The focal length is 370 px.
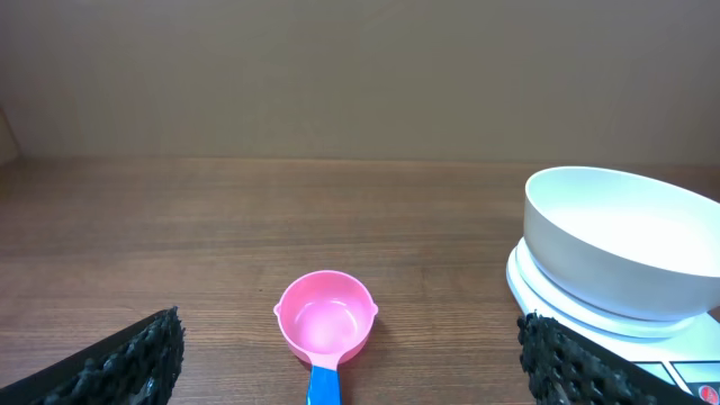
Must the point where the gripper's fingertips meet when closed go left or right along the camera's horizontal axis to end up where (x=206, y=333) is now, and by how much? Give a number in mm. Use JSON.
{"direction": "left", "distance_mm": 127}

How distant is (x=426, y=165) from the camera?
0.608 meters

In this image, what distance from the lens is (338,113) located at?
589 mm

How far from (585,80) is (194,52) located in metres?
0.605

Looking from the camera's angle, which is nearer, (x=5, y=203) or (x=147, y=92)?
(x=5, y=203)

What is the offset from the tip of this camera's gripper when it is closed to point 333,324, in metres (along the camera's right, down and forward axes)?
(-0.023, 0.068, 0.213)

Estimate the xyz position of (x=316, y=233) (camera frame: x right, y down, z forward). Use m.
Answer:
(-0.053, 0.035, 0.430)

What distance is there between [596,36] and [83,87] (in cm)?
78.2

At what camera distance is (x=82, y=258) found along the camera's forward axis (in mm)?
374

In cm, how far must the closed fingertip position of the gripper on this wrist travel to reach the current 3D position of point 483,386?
21.9

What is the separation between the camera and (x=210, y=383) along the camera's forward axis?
26.2 centimetres

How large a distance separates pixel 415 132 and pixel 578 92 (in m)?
0.268

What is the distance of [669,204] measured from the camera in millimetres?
339

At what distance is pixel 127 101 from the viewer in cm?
56.6

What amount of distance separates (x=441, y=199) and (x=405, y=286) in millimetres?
188

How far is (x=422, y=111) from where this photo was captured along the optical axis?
1.943 ft

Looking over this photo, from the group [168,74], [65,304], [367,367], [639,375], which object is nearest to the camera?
[639,375]

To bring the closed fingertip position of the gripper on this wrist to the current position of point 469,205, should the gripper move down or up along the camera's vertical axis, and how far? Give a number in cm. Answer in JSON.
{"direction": "up", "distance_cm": 3.1}

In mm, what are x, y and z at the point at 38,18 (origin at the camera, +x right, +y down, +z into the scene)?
(-448, -257, 503)

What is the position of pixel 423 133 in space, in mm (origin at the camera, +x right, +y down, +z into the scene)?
(103, -117, 611)

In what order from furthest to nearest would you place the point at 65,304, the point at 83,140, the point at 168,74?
the point at 83,140 → the point at 168,74 → the point at 65,304

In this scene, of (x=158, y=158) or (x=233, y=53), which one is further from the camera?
(x=158, y=158)

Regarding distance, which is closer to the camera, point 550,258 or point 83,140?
point 550,258

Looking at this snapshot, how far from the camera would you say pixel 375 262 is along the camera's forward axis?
38.6cm

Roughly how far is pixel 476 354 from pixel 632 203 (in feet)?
0.744

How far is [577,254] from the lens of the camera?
0.264m

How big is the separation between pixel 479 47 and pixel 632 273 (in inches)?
16.31
